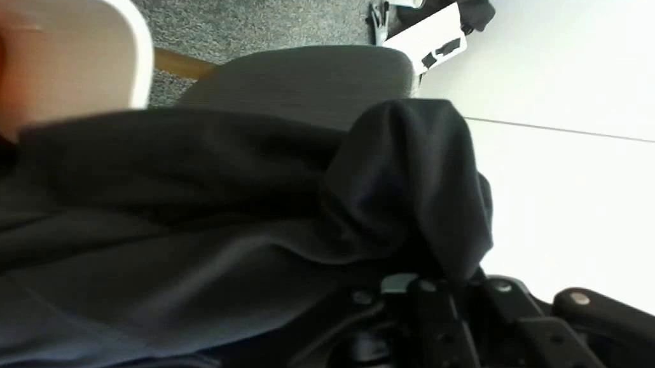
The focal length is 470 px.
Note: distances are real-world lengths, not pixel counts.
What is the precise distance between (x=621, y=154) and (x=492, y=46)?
0.661 m

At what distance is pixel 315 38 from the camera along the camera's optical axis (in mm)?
1411

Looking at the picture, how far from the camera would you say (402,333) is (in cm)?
11.7

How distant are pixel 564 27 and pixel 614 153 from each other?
52.1 cm

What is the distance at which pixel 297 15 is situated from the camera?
1338mm

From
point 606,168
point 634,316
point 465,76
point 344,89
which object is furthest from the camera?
point 465,76

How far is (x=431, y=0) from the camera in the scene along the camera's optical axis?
1.743 m

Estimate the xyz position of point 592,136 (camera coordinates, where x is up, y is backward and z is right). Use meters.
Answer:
(0.160, -1.543, 0.898)

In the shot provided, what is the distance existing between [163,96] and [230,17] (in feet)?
0.898

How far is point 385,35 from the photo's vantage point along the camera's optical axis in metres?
1.669

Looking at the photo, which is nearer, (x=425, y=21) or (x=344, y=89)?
(x=344, y=89)

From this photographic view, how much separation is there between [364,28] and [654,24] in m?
0.959

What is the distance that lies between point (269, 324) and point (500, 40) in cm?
193.7

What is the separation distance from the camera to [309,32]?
1387 millimetres

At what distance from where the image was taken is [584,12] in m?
1.658

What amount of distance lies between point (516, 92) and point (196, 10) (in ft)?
4.026

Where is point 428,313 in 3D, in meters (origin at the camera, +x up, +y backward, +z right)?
(-0.030, -0.106, 0.023)

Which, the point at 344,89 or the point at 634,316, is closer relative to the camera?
the point at 634,316

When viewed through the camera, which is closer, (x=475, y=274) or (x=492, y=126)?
(x=475, y=274)

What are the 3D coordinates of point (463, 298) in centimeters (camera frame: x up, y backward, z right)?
(-3.3, -13.2, 3.9)

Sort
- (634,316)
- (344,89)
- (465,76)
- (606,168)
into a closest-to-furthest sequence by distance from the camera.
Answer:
(634,316), (344,89), (606,168), (465,76)

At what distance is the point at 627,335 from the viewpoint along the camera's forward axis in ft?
0.334

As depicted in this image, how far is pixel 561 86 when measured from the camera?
5.500ft
